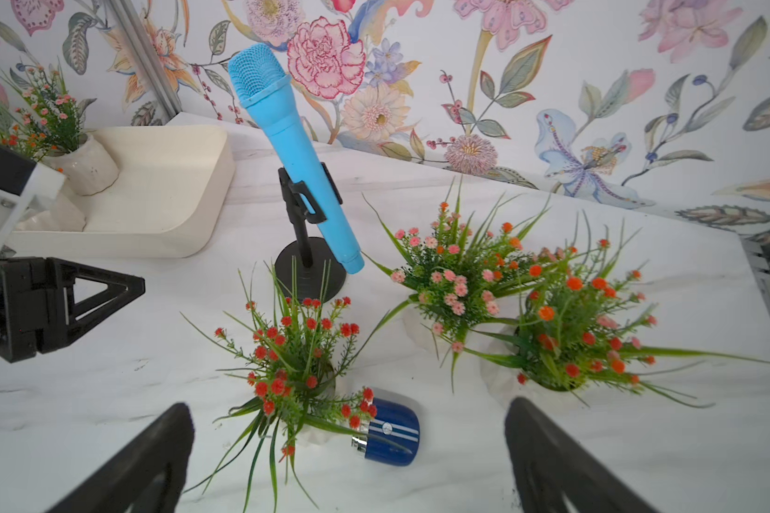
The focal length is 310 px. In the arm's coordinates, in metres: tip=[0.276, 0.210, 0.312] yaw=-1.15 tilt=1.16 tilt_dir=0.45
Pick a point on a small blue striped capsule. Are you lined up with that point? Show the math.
Small blue striped capsule: at (388, 433)
Where the gripper would land, going straight down: (364, 497)
Gap right in the image ≈ 0.027 m
Gap up in the image ≈ 0.049 m
Image right, in the arm's axes = (cos(yaw), sin(yaw)) = (cos(-1.15), sin(-1.15)) = (0.408, -0.913)
Image up, in the arm's axes = (-sin(yaw), cos(yaw)) = (0.913, 0.408)
Move = gap right * image right + gap up * image up = 0.027 * (0.408, -0.913) + 0.049 * (0.913, 0.408) = (0.056, -0.005) m
Target = tip + move = (0.276, 0.210) + (0.056, -0.005) = (0.332, 0.205) m
Distance to move = sqrt(0.056^2 + (-0.005)^2) = 0.056 m
Lined up (within 0.02 m)? 0.056 >= 0.02, so no
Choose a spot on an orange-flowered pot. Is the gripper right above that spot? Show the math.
Orange-flowered pot: at (574, 319)
Where the gripper would land, going straight down: (364, 497)
Gap right in the image ≈ 0.177 m
Gap up in the image ≈ 0.102 m
Image right, in the arm's axes = (cos(yaw), sin(yaw)) = (cos(-1.15), sin(-1.15)) = (0.408, -0.913)
Image up, in the arm's axes = (-sin(yaw), cos(yaw)) = (0.913, 0.408)
Move = gap right * image right + gap up * image up = 0.177 * (0.408, -0.913) + 0.102 * (0.913, 0.408) = (0.165, -0.120) m
Target = tip + move = (0.276, 0.210) + (0.165, -0.120) = (0.441, 0.090) m
Distance to move = sqrt(0.165^2 + (-0.120)^2) = 0.204 m
Lined up (within 0.02 m)? 0.204 >= 0.02, so no
